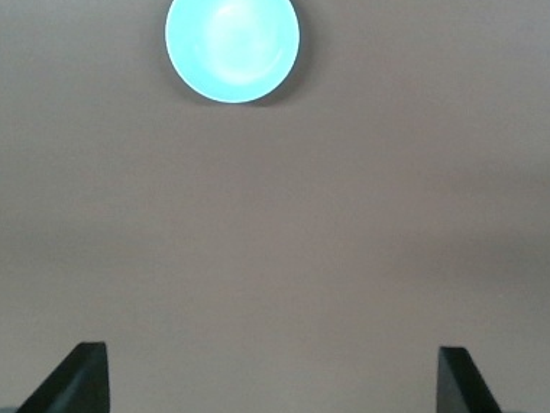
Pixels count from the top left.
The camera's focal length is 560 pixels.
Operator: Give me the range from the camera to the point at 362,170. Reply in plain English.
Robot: The distance between the camera and the point at 362,170 comes out to 22.1in.
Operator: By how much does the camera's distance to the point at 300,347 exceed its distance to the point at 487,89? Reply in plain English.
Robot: From the camera, the point at 300,347 is more distant than the point at 487,89 by 3.9in.
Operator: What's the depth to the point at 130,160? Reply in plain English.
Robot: By my estimate, the point at 130,160 is 22.8in from the camera.
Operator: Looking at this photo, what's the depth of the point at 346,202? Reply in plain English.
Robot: From the lens, the point at 346,202 is about 22.5in away.
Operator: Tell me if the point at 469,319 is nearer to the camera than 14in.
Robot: no
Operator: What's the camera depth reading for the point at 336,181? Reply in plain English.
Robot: The point at 336,181 appears at a camera distance of 22.3in.
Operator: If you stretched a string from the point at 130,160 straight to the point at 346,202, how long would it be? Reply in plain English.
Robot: The distance from the point at 130,160 to the point at 346,202 is 8.8in.
